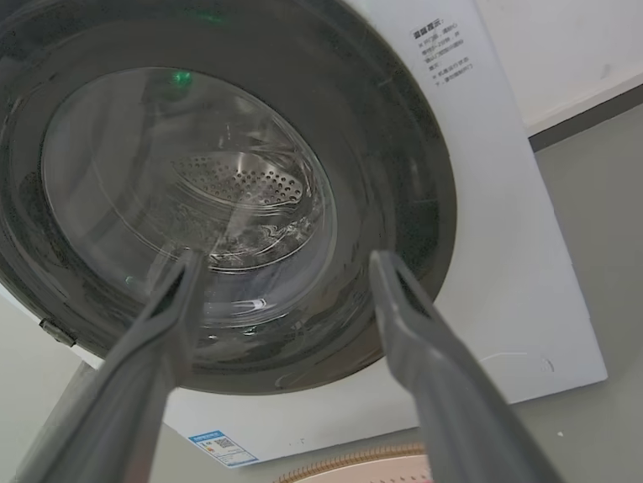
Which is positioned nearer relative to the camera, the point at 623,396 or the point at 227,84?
the point at 227,84

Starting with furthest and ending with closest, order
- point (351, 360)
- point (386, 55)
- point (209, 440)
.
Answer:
point (209, 440)
point (351, 360)
point (386, 55)

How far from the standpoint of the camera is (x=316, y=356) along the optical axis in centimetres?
48.2

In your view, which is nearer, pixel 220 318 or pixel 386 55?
pixel 386 55

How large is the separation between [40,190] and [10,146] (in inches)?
2.12

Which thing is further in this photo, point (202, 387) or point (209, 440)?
point (209, 440)

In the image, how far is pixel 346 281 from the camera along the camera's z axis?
43.3 cm

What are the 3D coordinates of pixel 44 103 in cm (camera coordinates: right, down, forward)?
(-24.1, -12.0, 33.7)

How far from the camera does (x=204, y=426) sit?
66.7cm

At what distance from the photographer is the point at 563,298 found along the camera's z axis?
467mm

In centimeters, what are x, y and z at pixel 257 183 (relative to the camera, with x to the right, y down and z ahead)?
(-7.1, -6.5, 45.1)

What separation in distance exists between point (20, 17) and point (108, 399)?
0.34 metres

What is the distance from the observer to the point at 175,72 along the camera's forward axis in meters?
0.35

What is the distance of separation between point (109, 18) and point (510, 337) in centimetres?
51.3

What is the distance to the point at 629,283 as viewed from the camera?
2.149ft

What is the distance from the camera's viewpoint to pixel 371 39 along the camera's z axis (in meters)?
0.27

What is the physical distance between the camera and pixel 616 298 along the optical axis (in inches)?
25.53

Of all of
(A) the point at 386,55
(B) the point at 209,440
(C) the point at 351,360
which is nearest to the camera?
(A) the point at 386,55

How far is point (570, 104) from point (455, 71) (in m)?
0.77

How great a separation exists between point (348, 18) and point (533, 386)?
511mm

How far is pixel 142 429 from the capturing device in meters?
0.07

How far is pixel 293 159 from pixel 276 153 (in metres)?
0.02

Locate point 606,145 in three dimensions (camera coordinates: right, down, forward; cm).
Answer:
(58.6, -20.0, 89.9)
